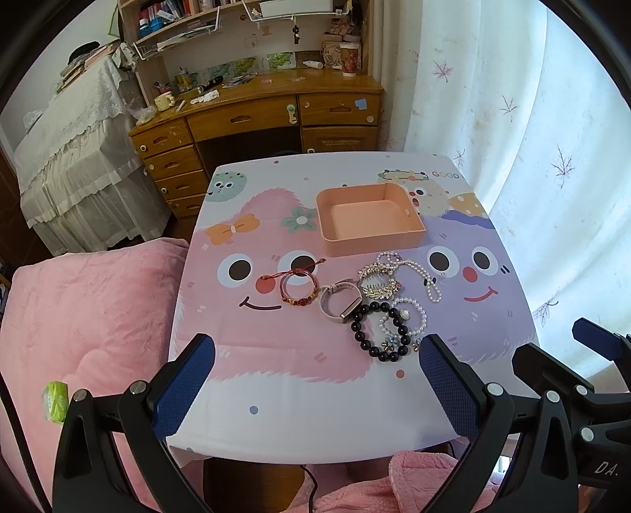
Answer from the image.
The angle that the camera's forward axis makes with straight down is 34 degrees.
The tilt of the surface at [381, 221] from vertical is 89 degrees.
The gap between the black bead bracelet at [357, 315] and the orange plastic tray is 9.3 centimeters.
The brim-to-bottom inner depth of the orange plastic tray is 4.4 centimeters.
